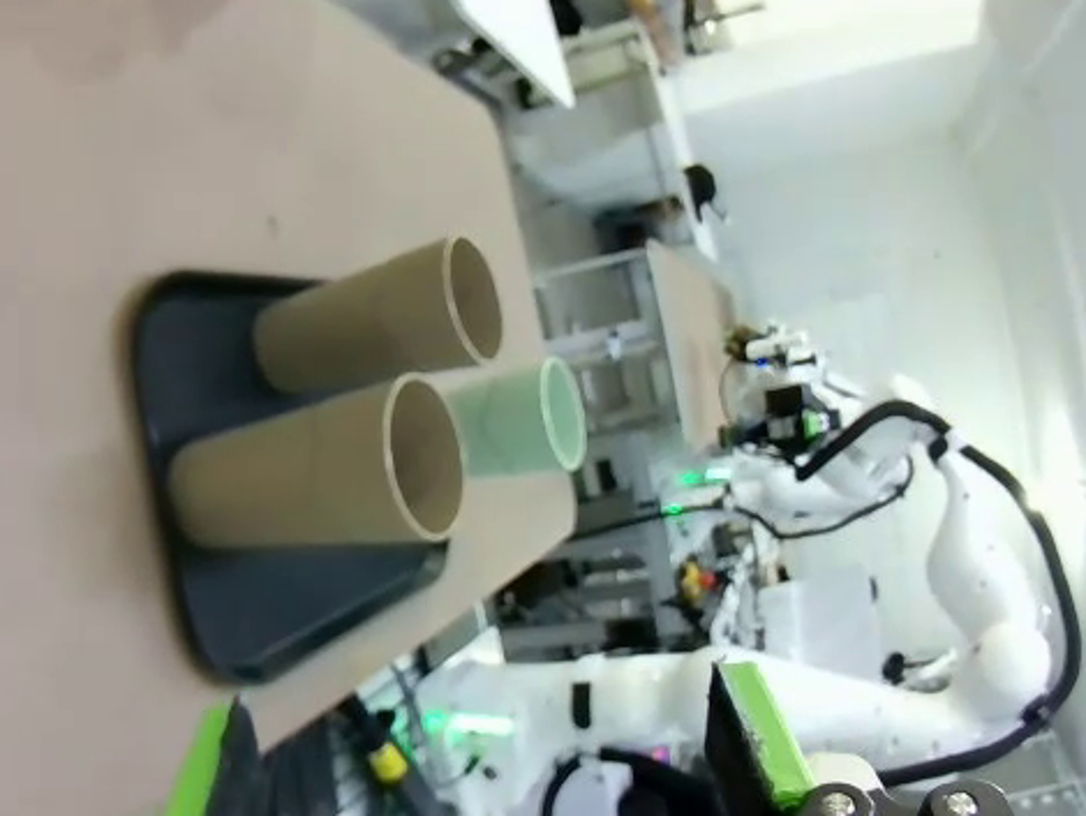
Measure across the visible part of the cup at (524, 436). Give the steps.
Real size ≈ 7.9 cm
Endpoints: (506, 373), (535, 473)
Apparent size = √((535 - 506)² + (473 - 373)²) = 104 px
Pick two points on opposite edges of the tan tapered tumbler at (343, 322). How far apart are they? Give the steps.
Real size ≈ 17.0 cm
Endpoints: (255, 339), (498, 294)
Apparent size = √((498 - 255)² + (339 - 294)²) = 247 px
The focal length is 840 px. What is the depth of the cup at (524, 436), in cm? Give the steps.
Distance from the camera = focal length · real size / apparent size = 840 · 7.9 / 104 = 63.8 cm
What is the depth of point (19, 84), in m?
0.428
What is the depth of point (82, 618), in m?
0.408
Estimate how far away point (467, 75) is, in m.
3.590
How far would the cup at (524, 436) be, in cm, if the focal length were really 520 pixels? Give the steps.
Distance from the camera = focal length · real size / apparent size = 520 · 7.9 / 104 = 39.5 cm
